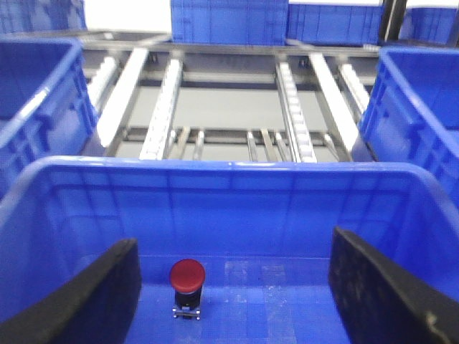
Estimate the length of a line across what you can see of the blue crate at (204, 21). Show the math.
Physical span ≈ 41.9 cm
Edges: (172, 22), (286, 22)
Apparent span = 286 − 172 = 114 px
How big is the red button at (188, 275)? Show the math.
Physical span ≈ 3.7 cm
Edges: (170, 275), (204, 275)
Apparent span = 204 − 170 = 34 px
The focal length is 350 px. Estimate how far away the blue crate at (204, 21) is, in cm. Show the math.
Depth = focal length × physical span / apparent span = 350 × 41.9 / 114 = 128.6 cm
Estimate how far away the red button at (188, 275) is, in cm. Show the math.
Depth = focal length × physical span / apparent span = 350 × 3.7 / 34 = 38.1 cm
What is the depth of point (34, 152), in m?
0.467
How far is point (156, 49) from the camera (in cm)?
98.1
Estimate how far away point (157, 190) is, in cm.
39.7
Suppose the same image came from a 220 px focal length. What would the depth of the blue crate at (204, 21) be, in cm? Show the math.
Depth = focal length × physical span / apparent span = 220 × 41.9 / 114 = 80.9 cm
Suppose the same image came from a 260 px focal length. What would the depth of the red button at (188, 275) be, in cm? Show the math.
Depth = focal length × physical span / apparent span = 260 × 3.7 / 34 = 28.3 cm
